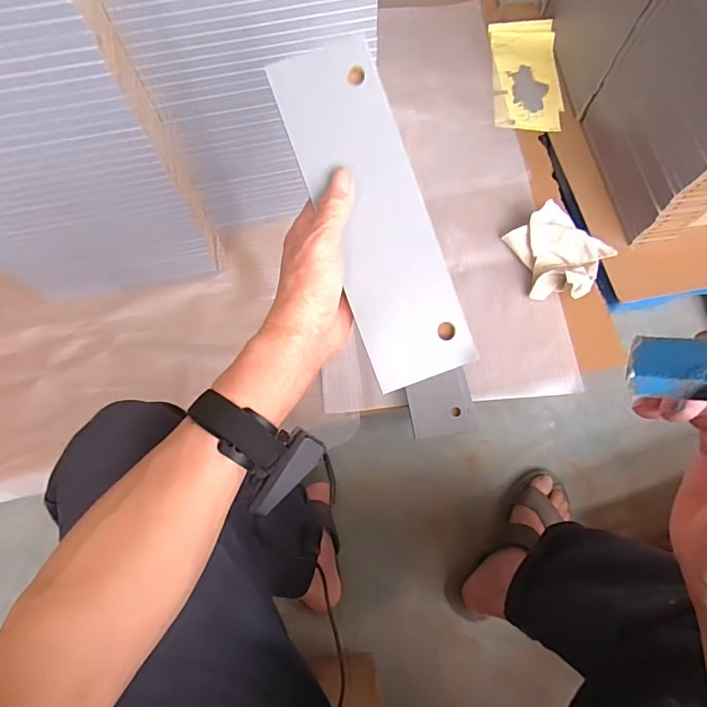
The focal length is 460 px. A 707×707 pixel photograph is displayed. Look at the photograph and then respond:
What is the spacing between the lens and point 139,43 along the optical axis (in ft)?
1.516

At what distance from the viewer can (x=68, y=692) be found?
22.8cm

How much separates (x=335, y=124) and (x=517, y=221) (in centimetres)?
51.2

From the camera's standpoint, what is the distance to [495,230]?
2.563 ft

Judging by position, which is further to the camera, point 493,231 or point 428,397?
point 493,231

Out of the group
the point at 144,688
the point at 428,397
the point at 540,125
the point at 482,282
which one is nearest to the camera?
the point at 144,688

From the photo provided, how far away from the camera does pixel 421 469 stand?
81.3 cm

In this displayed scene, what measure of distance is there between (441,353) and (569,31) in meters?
0.821

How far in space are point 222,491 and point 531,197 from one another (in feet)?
2.360

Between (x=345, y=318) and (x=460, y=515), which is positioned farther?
(x=460, y=515)

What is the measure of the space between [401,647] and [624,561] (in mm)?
423

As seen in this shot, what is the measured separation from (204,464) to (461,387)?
45.9 cm

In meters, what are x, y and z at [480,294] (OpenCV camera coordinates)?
(0.203, -0.095, 0.737)

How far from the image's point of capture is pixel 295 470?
1.144ft

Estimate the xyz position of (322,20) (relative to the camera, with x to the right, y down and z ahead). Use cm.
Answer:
(-3.4, -36.8, 50.9)

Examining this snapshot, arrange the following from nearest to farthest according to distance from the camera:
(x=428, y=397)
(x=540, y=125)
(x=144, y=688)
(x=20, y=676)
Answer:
(x=20, y=676) → (x=144, y=688) → (x=428, y=397) → (x=540, y=125)

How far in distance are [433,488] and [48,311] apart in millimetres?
680

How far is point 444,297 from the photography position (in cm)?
36.6

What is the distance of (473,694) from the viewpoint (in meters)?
0.699

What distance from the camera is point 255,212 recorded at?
0.693 m

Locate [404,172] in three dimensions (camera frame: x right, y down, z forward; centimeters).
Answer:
(4.0, -14.1, 35.9)

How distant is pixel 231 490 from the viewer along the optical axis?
0.314m

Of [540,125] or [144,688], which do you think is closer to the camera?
[144,688]
